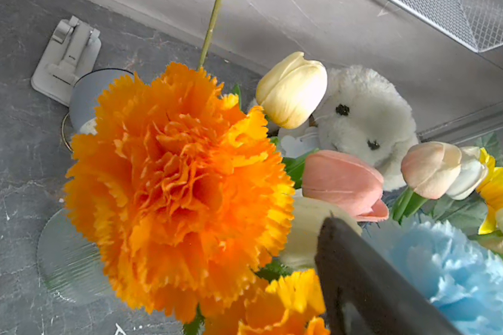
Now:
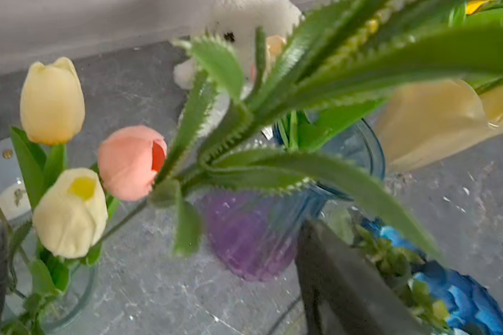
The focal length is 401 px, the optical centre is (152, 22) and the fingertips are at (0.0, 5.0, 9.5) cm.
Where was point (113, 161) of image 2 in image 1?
[335, 177]
